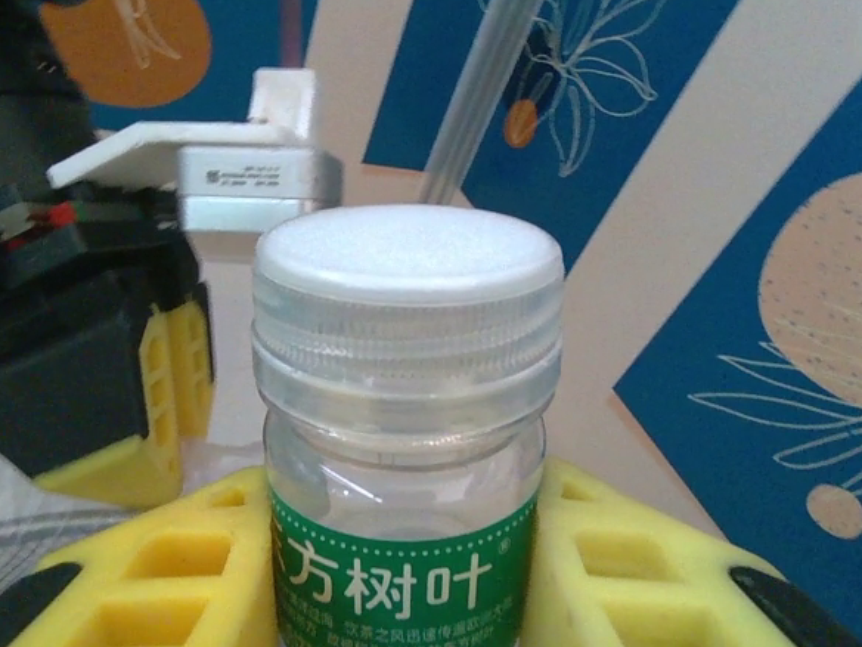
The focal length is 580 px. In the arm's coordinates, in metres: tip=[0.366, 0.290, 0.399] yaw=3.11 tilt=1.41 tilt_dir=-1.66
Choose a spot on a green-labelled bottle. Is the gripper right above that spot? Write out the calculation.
Green-labelled bottle: pixel (408, 383)
Spot straight below the gripper: (401, 501)
Error right in the picture ≈ -0.013 m
Error up in the picture ≈ -0.011 m (as if seen from straight overhead; perspective puts the point's pixel above the landing spot)
Picture right, in the arm's axes = (cos(yaw), sin(yaw)) = (cos(3.11), sin(3.11)) = (-1.000, 0.032)
Picture up, in the arm's axes = (-sin(yaw), cos(yaw)) = (-0.032, -1.000)
Move = error right · picture right + error up · picture up = -0.013 · (-1.000, 0.032) + (-0.011) · (-0.032, -1.000) = (0.013, 0.011) m
Target = tip + move = (0.366, 0.290) + (0.013, 0.011) = (0.379, 0.301) m
Length of the move = √(0.013² + 0.011²) = 0.017 m
Lined up (within 0.02 m)? 0.017 < 0.02, so yes
